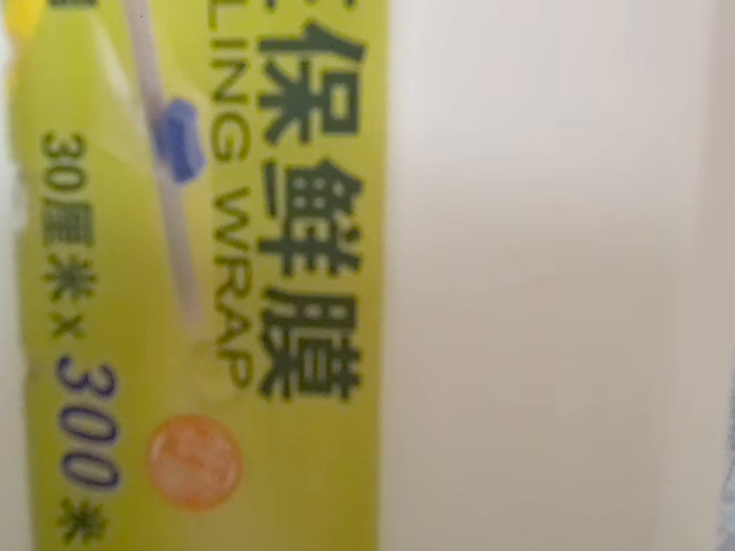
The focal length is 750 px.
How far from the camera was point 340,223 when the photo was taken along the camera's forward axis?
0.196 ft

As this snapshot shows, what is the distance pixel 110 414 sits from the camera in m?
0.062

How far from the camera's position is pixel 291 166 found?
0.059 m

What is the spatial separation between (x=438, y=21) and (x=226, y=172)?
0.77 inches

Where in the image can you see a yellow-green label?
(196,138)

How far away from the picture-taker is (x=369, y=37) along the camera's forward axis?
0.057 metres

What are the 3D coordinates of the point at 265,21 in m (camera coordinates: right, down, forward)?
(-0.008, -0.018, 0.056)

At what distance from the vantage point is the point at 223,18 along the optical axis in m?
0.056

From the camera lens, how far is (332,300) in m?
0.061

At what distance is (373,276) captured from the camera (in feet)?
0.199

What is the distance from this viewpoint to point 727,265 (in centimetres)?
6.3

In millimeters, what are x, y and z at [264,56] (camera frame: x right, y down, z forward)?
(-8, -16, 57)
